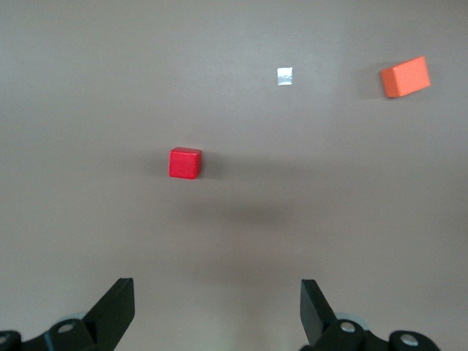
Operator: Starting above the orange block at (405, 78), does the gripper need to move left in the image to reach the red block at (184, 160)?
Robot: Yes
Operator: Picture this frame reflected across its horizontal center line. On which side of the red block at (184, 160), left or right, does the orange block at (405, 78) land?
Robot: Right
